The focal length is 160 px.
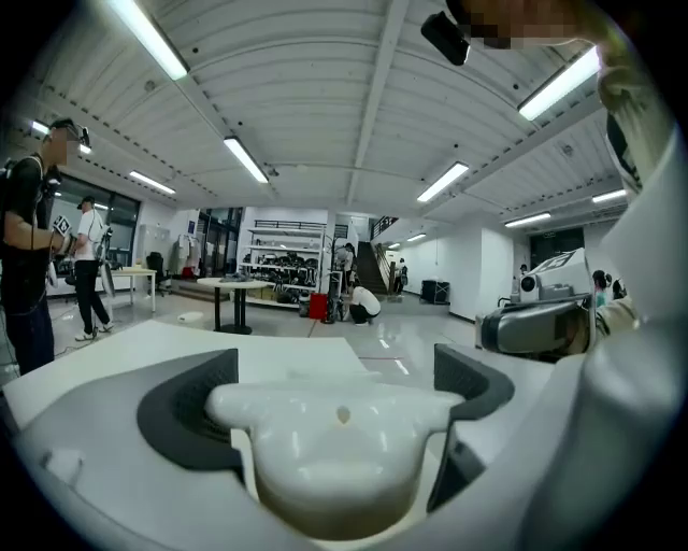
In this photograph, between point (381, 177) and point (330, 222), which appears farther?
point (330, 222)

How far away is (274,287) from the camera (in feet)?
11.311

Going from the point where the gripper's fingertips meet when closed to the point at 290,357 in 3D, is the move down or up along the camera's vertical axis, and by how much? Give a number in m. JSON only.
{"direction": "down", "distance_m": 0.201}

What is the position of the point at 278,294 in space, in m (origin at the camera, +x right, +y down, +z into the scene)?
(-1.470, 0.492, 3.535)

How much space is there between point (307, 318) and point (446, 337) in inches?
106.43

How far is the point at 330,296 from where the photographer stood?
10.782 feet

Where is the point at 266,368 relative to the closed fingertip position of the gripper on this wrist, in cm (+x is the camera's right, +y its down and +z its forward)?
(-21.2, 19.9, 25.7)

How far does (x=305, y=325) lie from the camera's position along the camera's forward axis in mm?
2779

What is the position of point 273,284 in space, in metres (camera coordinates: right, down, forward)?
(-1.527, 0.259, 3.377)

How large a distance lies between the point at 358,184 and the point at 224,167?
2696mm

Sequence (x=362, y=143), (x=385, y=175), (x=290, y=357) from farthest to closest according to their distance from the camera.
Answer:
(x=385, y=175) > (x=362, y=143) > (x=290, y=357)

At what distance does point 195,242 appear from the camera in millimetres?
4415

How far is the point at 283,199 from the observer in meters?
3.897

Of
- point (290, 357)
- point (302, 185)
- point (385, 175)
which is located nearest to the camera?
point (290, 357)

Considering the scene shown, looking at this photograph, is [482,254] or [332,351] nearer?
[332,351]

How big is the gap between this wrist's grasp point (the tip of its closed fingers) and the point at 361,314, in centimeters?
294.9

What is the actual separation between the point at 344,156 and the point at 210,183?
10.405 feet

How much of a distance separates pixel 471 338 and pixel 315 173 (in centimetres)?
429.4

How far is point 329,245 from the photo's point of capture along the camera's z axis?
3.620 meters

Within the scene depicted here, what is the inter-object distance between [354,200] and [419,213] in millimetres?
1789

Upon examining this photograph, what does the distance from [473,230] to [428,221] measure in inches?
49.26

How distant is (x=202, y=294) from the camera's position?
3.391 metres

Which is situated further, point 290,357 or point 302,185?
point 302,185

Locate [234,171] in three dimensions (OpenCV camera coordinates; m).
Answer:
(-2.142, -2.002, 2.542)

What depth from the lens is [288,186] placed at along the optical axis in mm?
3329

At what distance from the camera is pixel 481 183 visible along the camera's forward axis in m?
2.061

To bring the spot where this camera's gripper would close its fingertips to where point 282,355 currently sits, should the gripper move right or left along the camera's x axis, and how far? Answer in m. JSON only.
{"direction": "left", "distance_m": 0.194}
